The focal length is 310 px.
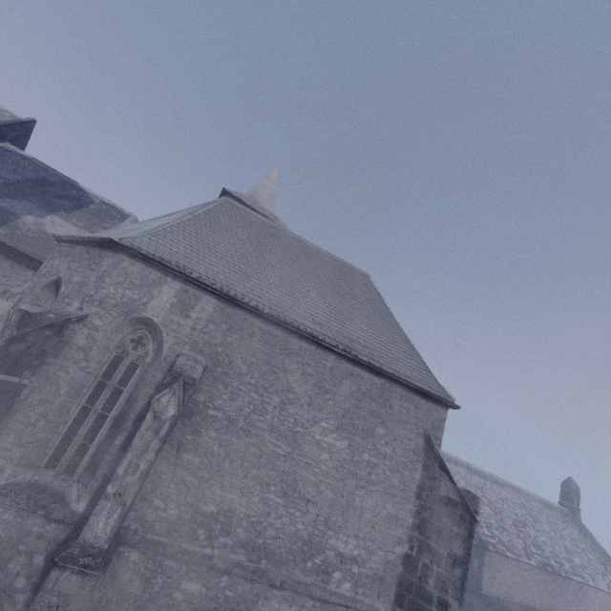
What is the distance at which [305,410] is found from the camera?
775cm

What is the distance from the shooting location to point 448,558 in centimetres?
720

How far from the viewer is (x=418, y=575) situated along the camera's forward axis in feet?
23.8

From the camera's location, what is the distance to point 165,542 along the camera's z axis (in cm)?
616

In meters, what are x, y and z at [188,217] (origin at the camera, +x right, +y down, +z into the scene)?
(-3.78, -2.85, 9.87)

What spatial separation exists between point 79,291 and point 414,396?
9.02 meters

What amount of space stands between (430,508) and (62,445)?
28.4ft

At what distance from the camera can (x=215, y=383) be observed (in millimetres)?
7293

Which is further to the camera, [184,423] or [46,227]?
[46,227]

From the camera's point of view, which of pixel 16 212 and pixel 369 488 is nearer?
pixel 369 488

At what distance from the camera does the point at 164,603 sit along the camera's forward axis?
584 cm

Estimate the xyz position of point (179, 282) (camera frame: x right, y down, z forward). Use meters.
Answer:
(-3.15, -0.59, 7.67)

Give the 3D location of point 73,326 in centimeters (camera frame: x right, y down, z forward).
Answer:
(-498, 44, 655)

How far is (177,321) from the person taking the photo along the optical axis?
741 cm

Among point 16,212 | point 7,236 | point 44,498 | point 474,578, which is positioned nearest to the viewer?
point 44,498

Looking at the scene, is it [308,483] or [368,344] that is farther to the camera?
[368,344]

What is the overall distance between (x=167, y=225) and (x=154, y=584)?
330 inches

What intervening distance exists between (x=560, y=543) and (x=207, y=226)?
44.6m

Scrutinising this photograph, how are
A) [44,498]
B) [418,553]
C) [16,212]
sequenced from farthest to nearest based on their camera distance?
1. [16,212]
2. [418,553]
3. [44,498]

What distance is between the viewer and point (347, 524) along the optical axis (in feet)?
24.1

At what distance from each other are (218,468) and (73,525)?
8.84 feet

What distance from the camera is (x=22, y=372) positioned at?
588 centimetres

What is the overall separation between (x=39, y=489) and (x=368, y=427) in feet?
23.6
